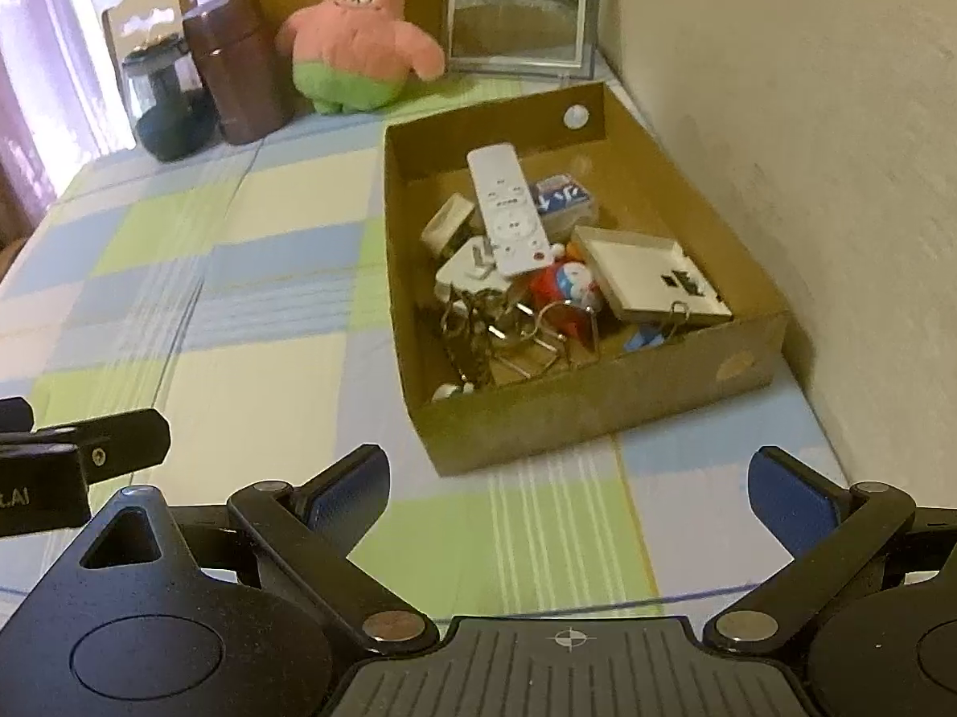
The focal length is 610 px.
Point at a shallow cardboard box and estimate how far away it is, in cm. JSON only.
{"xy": [588, 404], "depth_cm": 32.1}
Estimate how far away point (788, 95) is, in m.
0.318
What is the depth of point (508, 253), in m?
0.408
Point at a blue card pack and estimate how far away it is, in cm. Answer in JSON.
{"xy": [568, 199], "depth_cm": 46.2}
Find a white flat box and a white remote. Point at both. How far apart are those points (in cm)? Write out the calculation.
White flat box: at (652, 276), depth ≈ 40.9 cm
White remote: at (507, 211), depth ≈ 43.6 cm
Difference in the image plane ≈ 11.2 cm
Depth difference = 43.6 - 40.9 = 2.7 cm
Total distance = √(difference in the image plane² + depth difference²) = √(11.2² + 2.7²) = 11.5 cm
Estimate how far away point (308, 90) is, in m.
0.668
